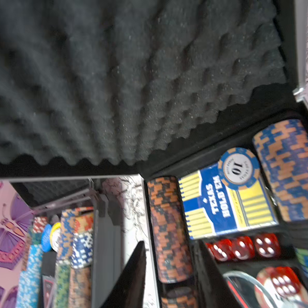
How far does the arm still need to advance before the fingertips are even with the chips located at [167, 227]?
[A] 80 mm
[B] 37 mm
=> A
